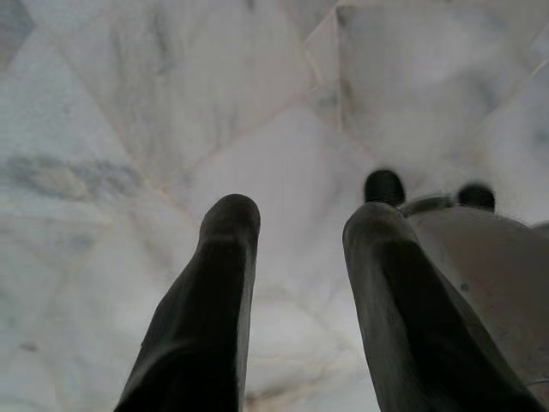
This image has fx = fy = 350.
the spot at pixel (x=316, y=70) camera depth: 60.4 centimetres
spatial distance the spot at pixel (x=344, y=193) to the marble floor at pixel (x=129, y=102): 42.6 centimetres
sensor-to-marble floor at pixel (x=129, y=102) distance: 63.4 centimetres
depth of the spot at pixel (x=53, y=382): 74.5 centimetres
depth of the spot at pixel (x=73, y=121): 64.4 centimetres
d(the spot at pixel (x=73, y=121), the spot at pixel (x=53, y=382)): 55.4 centimetres
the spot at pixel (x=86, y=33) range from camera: 62.3 centimetres
